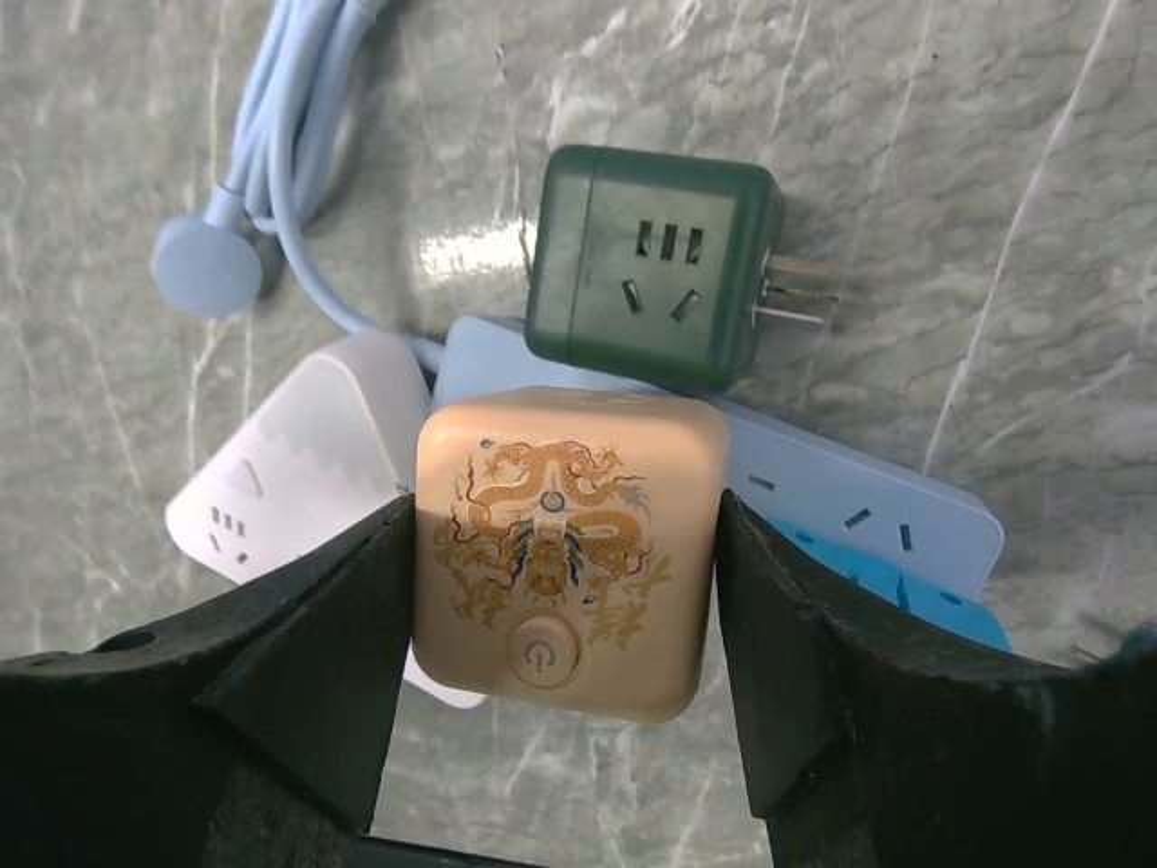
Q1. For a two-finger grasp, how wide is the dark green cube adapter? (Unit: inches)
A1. 2.3

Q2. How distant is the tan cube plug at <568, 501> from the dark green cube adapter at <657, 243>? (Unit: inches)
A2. 3.0

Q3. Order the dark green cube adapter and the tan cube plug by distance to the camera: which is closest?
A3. tan cube plug

